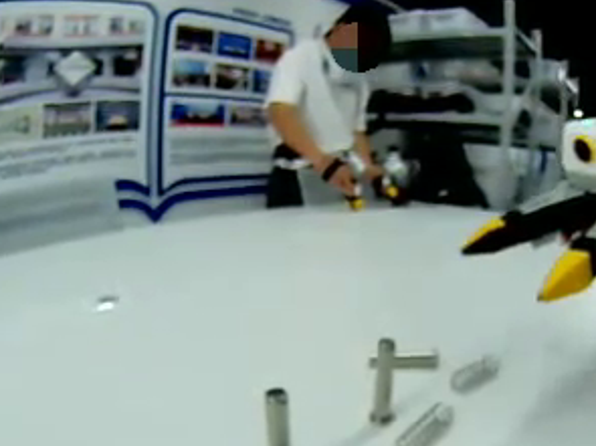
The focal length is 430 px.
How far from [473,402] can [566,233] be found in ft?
0.59

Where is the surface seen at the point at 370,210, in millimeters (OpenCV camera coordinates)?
(247, -44, 1457)

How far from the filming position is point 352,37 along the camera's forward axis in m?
1.48

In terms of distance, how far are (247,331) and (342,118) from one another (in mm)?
1271

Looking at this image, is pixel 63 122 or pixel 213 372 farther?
pixel 63 122

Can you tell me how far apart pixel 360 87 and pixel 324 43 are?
22.8 cm

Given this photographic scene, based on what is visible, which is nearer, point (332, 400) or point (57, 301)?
point (332, 400)

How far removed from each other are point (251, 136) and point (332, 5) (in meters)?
1.32

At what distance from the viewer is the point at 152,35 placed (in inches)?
86.38

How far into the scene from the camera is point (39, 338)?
0.40 m

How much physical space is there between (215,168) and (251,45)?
2.812 ft

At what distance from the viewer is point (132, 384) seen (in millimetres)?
311

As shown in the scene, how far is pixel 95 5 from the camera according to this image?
75.84 inches

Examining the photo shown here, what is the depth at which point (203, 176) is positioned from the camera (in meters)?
2.59

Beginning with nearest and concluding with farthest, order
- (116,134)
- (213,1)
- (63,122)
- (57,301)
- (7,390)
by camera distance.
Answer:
(7,390) < (57,301) < (63,122) < (116,134) < (213,1)

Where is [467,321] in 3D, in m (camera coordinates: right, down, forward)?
(0.189, 0.107, 0.442)

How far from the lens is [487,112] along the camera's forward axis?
2.25m

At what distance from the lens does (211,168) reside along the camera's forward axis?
103.08 inches

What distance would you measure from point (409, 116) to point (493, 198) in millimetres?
691

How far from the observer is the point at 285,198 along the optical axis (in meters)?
1.71

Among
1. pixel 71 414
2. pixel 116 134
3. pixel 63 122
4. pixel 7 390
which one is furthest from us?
pixel 116 134

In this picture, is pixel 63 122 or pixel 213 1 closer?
pixel 63 122

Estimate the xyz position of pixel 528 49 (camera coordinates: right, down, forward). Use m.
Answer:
(1.399, -1.209, 2.330)
